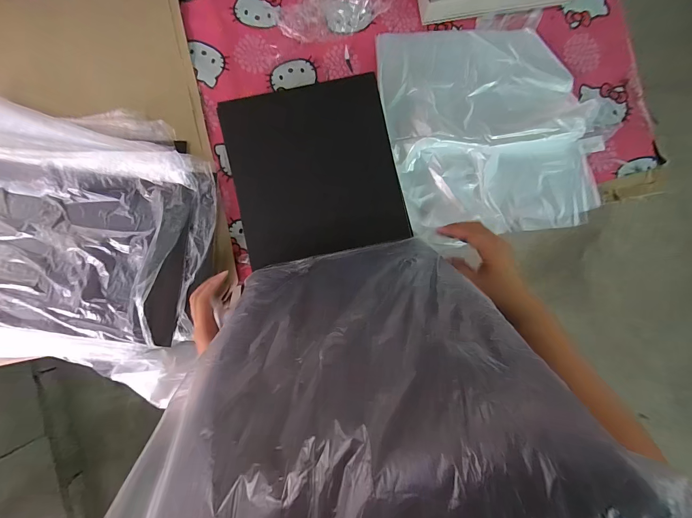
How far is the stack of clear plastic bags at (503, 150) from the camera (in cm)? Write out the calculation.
Edge pixels: (389, 141), (605, 141)
True span: about 35.4 cm
Span in pixels = 605 - 389 = 216 px
Focal length: about 310 px
Distance = focal length * true span / span in pixels = 310 * 35.4 / 216 = 50.8 cm
